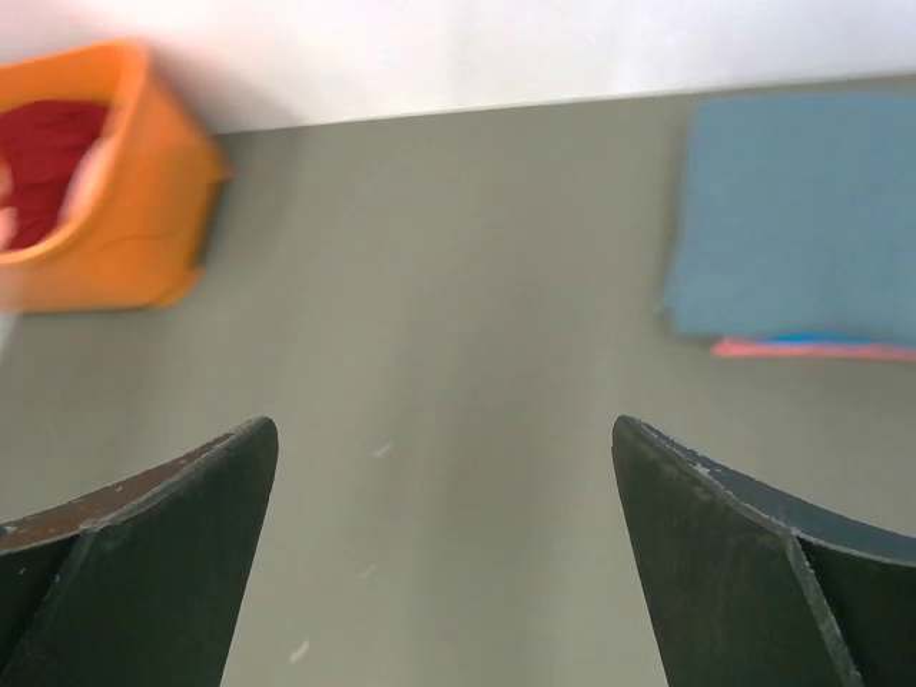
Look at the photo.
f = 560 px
[request] How far would the fingers have to move in a straight line to touch the salmon-red t-shirt at 802,349?
[reply] 40.8 cm
[request] Looking at the image, does the slate grey-blue t-shirt at 802,215 sit to the right of the end effector?
[reply] yes
[request] In gripper-forward terms, how far away is the slate grey-blue t-shirt at 802,215 from the tips?
[reply] 30.3 cm
